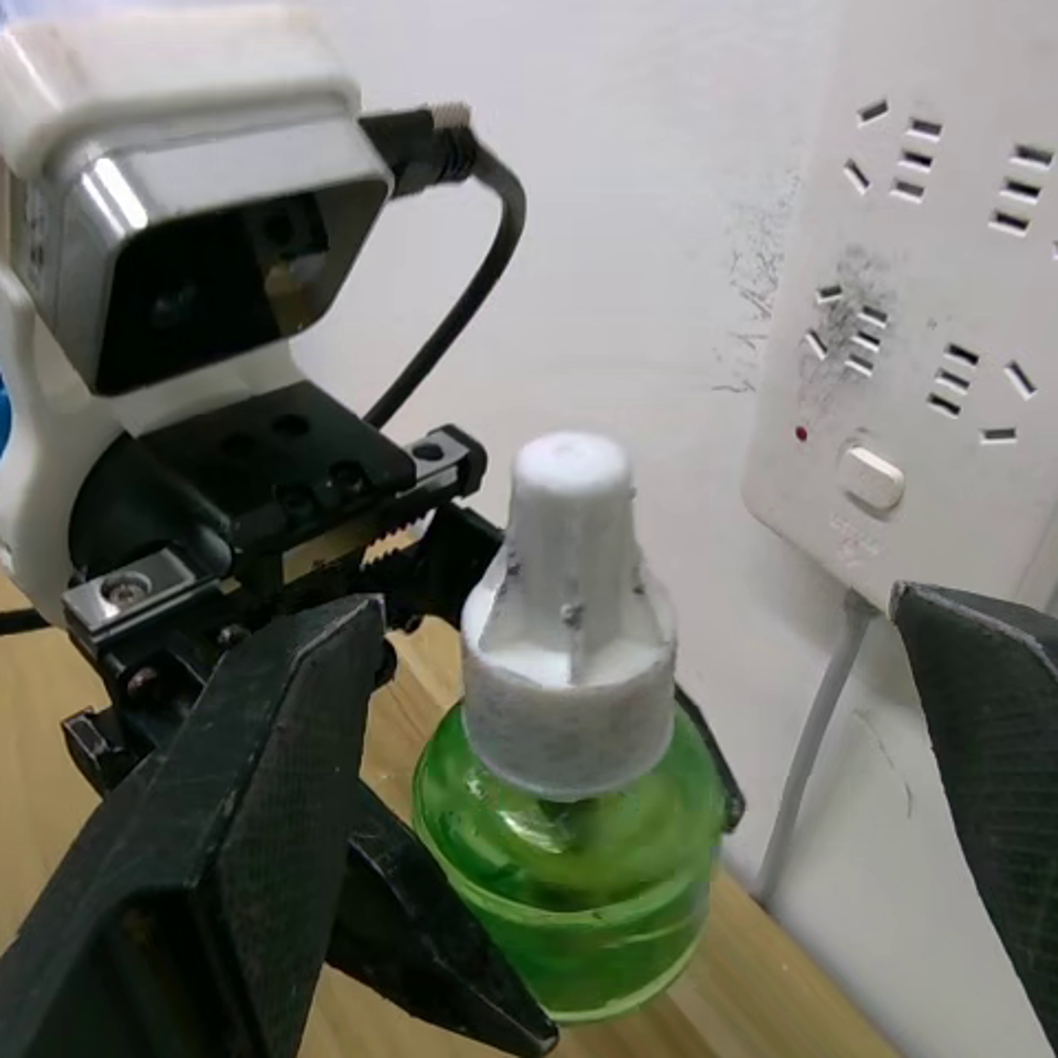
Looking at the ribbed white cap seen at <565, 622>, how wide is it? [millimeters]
About 29mm.

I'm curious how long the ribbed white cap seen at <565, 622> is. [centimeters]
About 5.1cm.

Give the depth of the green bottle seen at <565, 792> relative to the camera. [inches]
About 4.7in.

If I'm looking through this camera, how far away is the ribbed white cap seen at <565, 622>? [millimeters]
About 111mm.

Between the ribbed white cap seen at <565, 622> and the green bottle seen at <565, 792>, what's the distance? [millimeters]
About 26mm.

